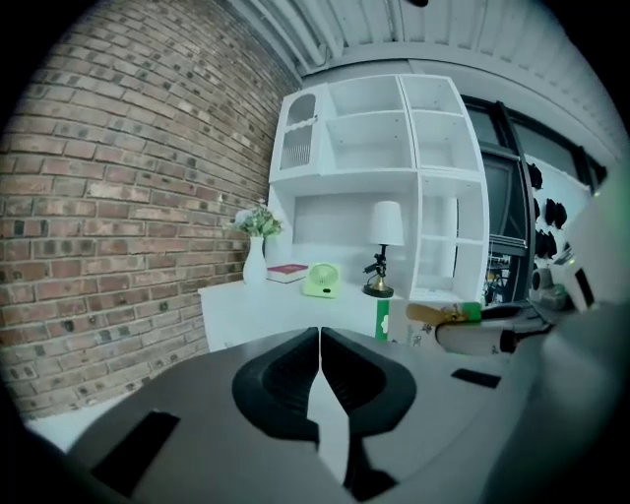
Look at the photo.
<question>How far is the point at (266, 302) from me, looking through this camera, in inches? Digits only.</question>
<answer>17.5</answer>
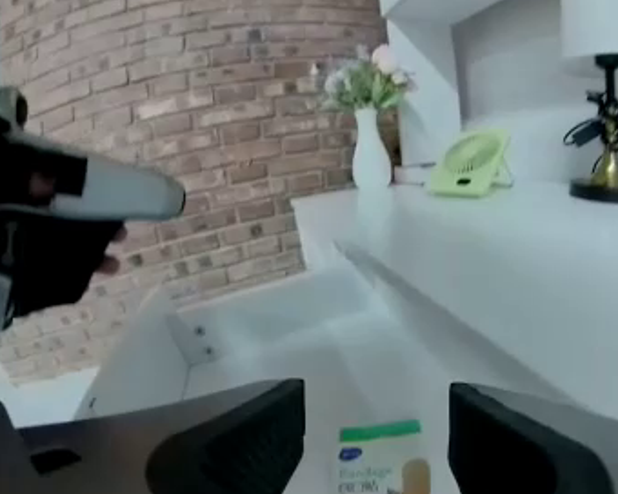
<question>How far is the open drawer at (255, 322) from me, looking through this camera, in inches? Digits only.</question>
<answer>14.5</answer>
